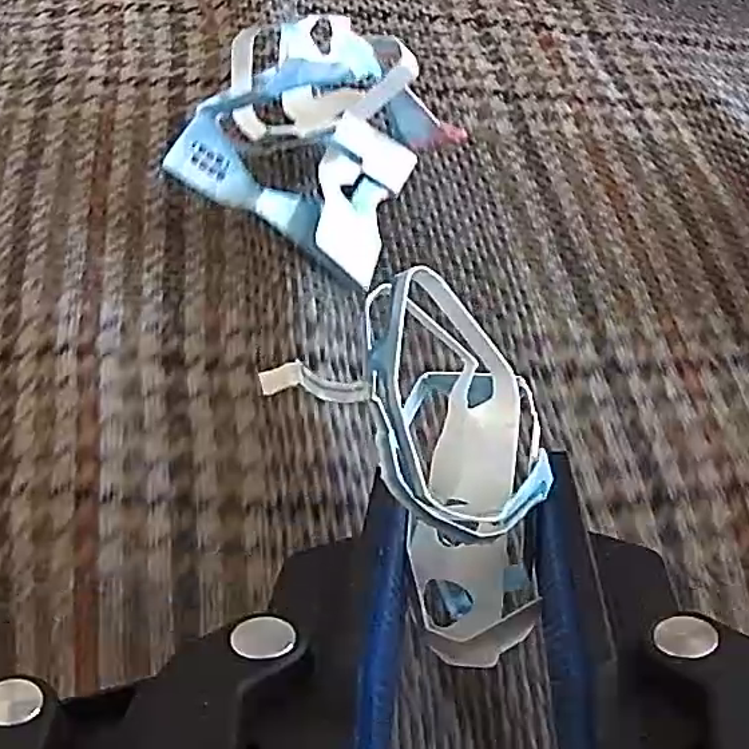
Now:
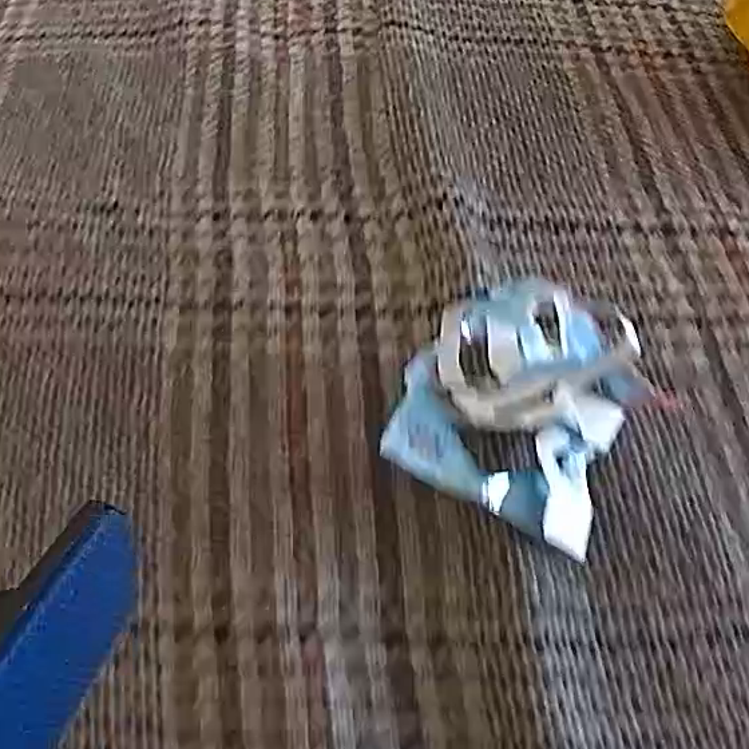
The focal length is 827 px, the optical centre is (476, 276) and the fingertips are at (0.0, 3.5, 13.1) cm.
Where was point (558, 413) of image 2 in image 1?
[341, 140]
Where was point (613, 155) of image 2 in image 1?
out of view
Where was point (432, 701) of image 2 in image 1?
[204, 422]
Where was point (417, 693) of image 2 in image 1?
[191, 414]
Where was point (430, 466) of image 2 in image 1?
[210, 182]
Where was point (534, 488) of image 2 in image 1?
[311, 205]
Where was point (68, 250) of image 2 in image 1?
out of view
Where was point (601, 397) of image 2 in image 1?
[390, 137]
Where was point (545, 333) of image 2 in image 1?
[318, 45]
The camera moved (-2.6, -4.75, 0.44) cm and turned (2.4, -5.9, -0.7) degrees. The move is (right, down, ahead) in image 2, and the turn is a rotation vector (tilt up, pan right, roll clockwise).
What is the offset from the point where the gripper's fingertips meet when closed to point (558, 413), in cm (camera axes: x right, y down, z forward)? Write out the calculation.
Match in image 1: (341, 140)
Lens distortion: small
Without the rotation = (341, 140) rotated by (-2.4, 5.9, 0.7) degrees = (429, 176)
Parallax in y = 176 − 413 = -237 px
Pixels from centre = 176 − 276 = -100 px
Depth = (focal length × move down − pixels from centre × move ahead) / parallax = (827 × (-4.75) − (-100) × 0.44) / (-237) = (-3928.25 − (-44)) / (-237) = -3884.25 / (-237) = 16.4 cm
Right of the camera = (x − centre x) × depth / focal length = (558 − 476) × 16.4 / 827 = 1.6 cm
Down from the camera = (y − centre y) × depth / focal length = (413 − 276) × 16.4 / 827 = 2.7 cm
From the fingertips = (right, down, depth) − fingertips = (1.6, 2.7, 16.4) − (0.0, 3.5, 13.1) = (1.6, -0.8, 3.3) cm
Between the fingers? no
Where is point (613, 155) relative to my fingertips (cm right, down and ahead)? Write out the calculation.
Match in image 1: out of view, so can't triangulate
Depth by eye ≈ 22.8 cm
Right of the camera = (x − centre x) × depth / focal length = (613 − 476) × 22.8 / 827 = 3.8 cm
Down from the camera = (y − centre y) × depth / focal length = (155 − 276) × 22.8 / 827 = -3.3 cm
From the fingertips = (right, down, depth) − fingertips = (3.8, -3.3, 22.8) − (0.0, 3.5, 13.1) = (3.8, -6.8, 9.7) cm
Between the fingers? no
